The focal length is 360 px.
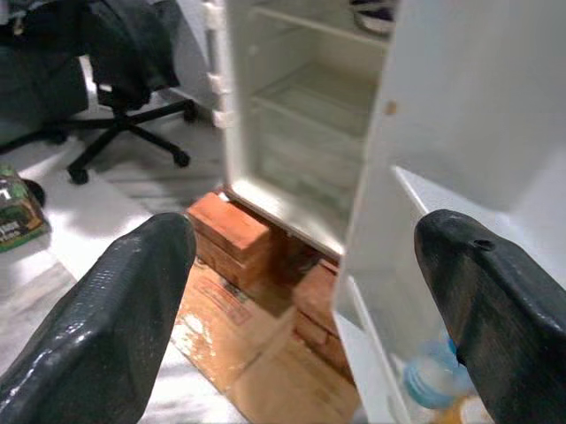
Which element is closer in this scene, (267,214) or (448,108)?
(448,108)

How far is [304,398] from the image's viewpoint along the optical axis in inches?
31.95

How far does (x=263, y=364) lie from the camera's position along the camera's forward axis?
2.820 ft

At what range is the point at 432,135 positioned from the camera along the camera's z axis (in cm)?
38.8

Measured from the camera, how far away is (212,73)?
714 millimetres

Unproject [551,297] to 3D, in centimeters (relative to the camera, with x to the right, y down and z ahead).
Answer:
(4.5, 1.4, 6.0)

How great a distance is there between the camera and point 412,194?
1.222 ft

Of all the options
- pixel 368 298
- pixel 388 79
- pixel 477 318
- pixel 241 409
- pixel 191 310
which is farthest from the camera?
pixel 191 310

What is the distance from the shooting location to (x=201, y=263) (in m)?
1.050

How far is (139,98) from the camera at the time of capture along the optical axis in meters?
1.057

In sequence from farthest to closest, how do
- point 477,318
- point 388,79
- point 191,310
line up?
point 191,310 > point 388,79 > point 477,318

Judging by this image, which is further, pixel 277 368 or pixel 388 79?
pixel 277 368

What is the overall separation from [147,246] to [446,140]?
1.258 feet

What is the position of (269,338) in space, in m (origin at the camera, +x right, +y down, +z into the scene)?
(-0.037, 0.314, 0.901)

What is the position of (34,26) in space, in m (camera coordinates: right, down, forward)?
(-0.654, -0.490, 0.936)

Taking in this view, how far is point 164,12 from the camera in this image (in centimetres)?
122.8

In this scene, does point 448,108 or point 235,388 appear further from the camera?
point 235,388

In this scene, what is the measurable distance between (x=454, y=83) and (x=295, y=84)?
1.940 feet

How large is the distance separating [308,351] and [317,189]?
39.7cm

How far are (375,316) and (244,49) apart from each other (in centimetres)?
56.0

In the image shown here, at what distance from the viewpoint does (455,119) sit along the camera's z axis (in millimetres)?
373

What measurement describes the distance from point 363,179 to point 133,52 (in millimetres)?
855

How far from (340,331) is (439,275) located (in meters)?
0.562
